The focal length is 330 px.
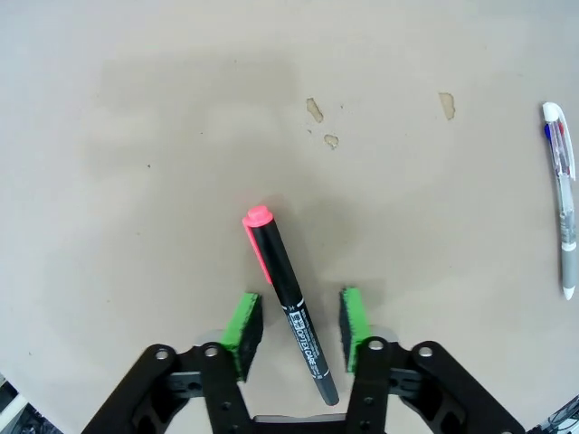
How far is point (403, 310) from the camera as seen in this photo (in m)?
0.16

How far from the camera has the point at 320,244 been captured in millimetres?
143

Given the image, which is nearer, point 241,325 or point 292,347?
point 241,325

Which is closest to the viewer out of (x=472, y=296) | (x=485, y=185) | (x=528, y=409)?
(x=485, y=185)

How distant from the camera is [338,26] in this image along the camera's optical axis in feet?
0.36

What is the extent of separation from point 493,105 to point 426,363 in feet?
0.37

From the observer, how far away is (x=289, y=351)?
16.7 cm

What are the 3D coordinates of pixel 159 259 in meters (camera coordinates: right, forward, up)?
(-0.060, 0.143, -0.018)

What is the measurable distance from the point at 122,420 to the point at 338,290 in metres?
0.11

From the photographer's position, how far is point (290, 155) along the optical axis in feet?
0.42

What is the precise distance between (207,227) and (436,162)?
4.07 inches

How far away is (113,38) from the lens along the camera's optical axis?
10.5cm

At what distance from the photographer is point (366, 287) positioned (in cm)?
15.3

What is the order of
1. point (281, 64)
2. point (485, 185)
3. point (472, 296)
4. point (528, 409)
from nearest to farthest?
point (281, 64)
point (485, 185)
point (472, 296)
point (528, 409)

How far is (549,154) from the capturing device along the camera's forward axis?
0.13 m

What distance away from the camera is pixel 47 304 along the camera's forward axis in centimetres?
15.1

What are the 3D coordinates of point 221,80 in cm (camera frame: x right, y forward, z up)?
(-2.6, 11.6, 5.4)

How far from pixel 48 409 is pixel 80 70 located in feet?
0.89

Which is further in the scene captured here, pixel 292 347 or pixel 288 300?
pixel 292 347

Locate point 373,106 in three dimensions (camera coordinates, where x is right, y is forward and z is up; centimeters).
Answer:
(3.3, 12.2, 4.6)

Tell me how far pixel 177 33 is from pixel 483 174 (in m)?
0.15

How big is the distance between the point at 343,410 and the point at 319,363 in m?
0.07
